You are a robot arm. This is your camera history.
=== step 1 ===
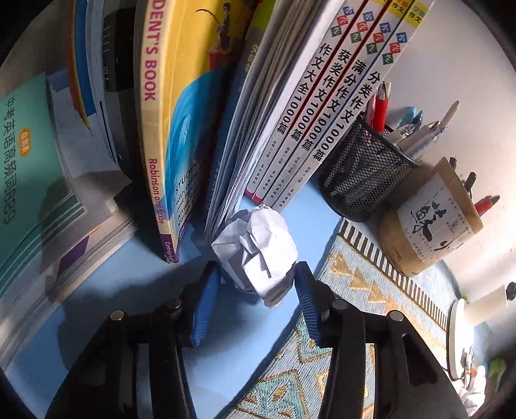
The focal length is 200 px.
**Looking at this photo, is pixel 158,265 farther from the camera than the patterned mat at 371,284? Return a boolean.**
False

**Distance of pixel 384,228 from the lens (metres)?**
0.170

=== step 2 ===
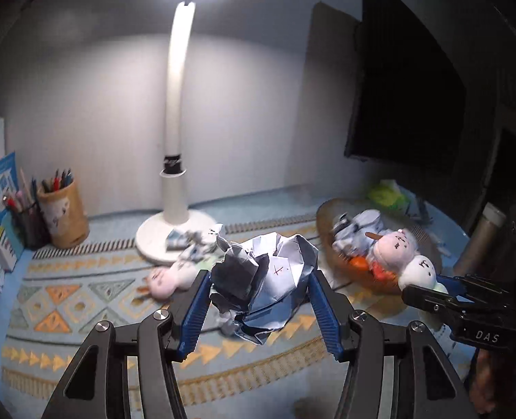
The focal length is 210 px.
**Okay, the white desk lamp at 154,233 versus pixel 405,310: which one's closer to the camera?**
pixel 405,310

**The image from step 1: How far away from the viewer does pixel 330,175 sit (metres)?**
0.166

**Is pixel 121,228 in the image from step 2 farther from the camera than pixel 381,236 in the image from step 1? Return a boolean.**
True

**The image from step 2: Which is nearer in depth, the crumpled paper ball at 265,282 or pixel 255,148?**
crumpled paper ball at 265,282

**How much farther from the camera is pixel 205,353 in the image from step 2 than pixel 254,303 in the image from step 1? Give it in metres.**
0.091

